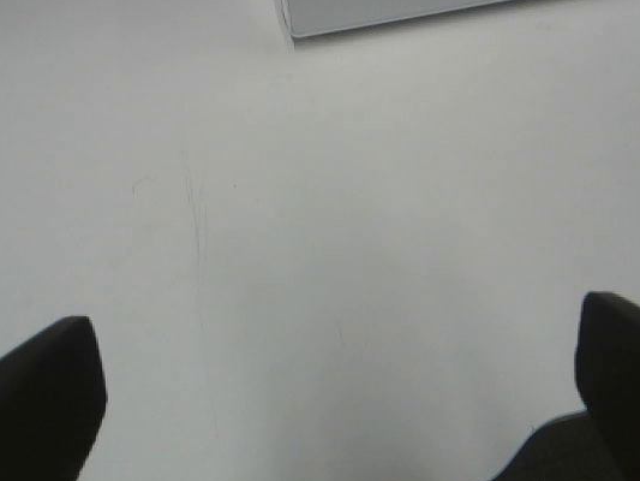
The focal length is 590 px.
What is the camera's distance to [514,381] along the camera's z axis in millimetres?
349

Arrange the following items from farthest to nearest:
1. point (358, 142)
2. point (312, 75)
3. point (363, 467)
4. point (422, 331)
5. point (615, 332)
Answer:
point (312, 75)
point (358, 142)
point (422, 331)
point (363, 467)
point (615, 332)

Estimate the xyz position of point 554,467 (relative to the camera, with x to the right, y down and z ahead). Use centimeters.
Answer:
(12.5, 12.1, 32.4)

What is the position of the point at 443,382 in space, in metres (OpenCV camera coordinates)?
(0.072, 0.083, 0.351)

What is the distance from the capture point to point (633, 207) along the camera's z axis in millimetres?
401

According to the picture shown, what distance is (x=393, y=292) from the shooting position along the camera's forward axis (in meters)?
0.380

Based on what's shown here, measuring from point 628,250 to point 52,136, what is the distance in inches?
16.56

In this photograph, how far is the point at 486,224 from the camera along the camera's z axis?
0.400 metres

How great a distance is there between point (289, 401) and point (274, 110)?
224mm

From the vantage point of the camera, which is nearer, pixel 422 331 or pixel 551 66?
pixel 422 331

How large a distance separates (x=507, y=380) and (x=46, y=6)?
19.35 inches

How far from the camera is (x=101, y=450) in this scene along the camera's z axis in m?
0.344

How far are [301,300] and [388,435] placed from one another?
9.6 centimetres

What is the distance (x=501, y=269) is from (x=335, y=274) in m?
0.108

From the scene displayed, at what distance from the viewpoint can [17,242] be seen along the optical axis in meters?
0.414

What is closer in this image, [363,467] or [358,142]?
[363,467]

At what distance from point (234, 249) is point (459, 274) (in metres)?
0.149

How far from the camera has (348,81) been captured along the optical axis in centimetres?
47.0

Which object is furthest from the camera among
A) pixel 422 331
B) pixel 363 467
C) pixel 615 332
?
pixel 422 331

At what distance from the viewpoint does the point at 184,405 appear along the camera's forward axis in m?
0.353

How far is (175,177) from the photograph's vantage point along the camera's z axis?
43.3 centimetres

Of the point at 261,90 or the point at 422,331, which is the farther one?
the point at 261,90

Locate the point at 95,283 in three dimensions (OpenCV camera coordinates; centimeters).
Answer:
(-14.6, 2.7, 39.6)
